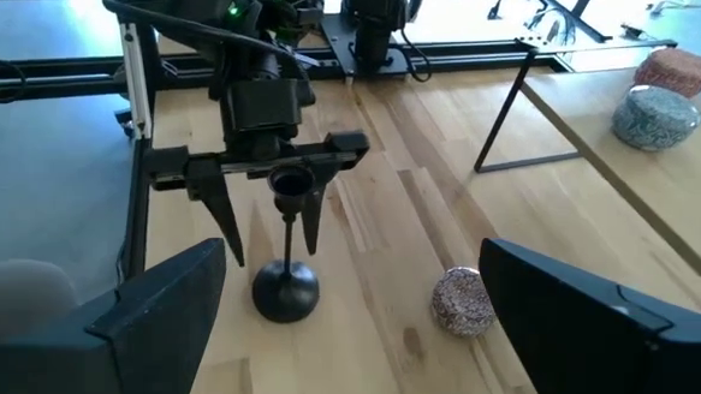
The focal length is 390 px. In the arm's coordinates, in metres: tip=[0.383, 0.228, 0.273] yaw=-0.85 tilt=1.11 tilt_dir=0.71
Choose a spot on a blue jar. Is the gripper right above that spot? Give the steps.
Blue jar: at (657, 117)
Where the gripper would land: below the picture
Offset right in the picture ≈ 0.293 m
Offset up in the picture ≈ 0.220 m
Picture right, in the arm's axes = (cos(yaw), sin(yaw)) = (cos(-0.85), sin(-0.85)) = (0.660, -0.751)
Picture up, in the arm's axes = (-sin(yaw), cos(yaw)) = (0.751, 0.660)
Move = offset right × picture right + offset up × picture up = 0.293 × (0.660, -0.751) + 0.220 × (0.751, 0.660) = (0.359, -0.075) m
Goal = tip + move = (0.383, 0.228) + (0.359, -0.075) = (0.742, 0.153) m
Length of the move = √(0.359² + (-0.075)²) = 0.367 m
Lined up (within 0.02 m)? 0.367 ≥ 0.02, so no
